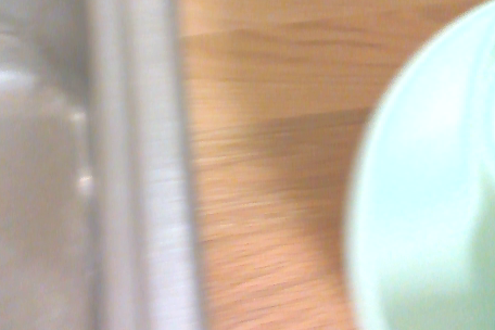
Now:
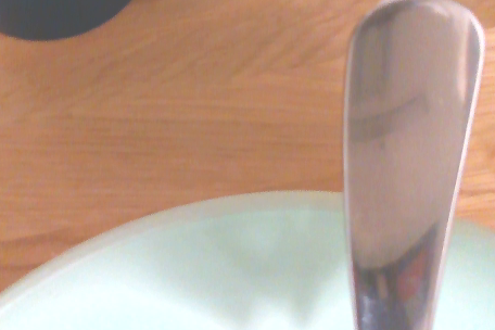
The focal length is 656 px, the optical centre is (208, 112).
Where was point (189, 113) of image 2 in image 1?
out of view
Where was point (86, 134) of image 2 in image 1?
out of view
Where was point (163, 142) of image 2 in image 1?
out of view
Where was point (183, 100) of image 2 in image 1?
out of view
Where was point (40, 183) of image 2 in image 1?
out of view
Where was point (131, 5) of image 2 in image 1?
out of view
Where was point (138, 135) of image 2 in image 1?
out of view
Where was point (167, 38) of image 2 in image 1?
out of view
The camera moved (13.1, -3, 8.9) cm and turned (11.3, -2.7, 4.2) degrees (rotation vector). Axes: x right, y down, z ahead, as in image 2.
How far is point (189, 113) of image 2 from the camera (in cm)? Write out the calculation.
In image 1: out of view, so can't triangulate
Depth by eye ≈ 27.0 cm
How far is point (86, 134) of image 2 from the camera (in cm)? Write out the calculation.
In image 1: out of view, so can't triangulate
Depth by eye ≈ 26.8 cm
